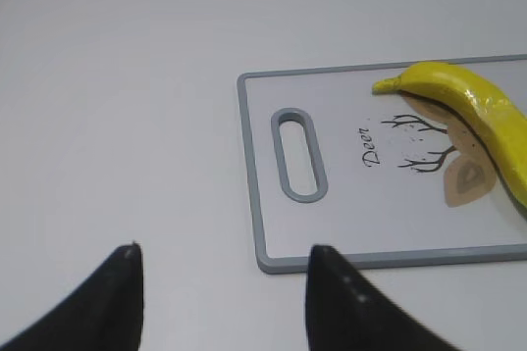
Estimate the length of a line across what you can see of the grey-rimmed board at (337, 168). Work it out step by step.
Real size ≈ 21.2 cm
Edges: (247, 174), (490, 160)
Size in pixels = sqrt((490 - 247)^2 + (174 - 160)^2) = 243 px
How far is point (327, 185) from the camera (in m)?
0.42
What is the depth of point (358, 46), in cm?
54.2
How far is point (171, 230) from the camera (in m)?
0.40
